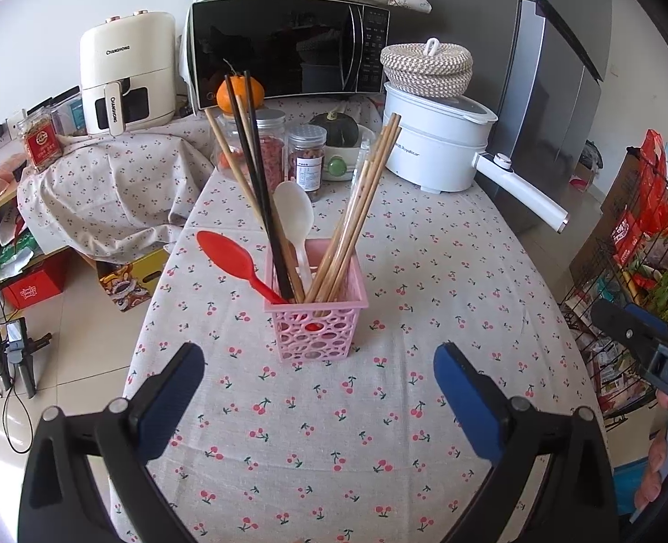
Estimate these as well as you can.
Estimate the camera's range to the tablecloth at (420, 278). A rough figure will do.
36 centimetres
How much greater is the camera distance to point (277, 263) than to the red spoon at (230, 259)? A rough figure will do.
7 centimetres
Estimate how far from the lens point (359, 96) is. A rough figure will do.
65 centimetres
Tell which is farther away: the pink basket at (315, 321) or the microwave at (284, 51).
the microwave
